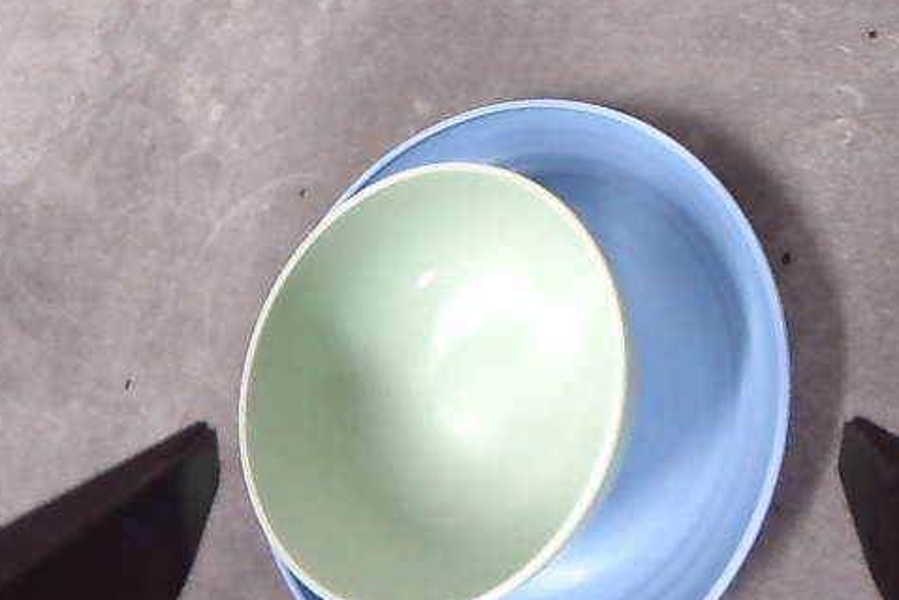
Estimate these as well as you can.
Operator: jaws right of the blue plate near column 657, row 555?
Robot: No.
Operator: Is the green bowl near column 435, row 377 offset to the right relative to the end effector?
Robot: No.
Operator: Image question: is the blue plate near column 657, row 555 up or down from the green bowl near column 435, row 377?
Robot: Down.
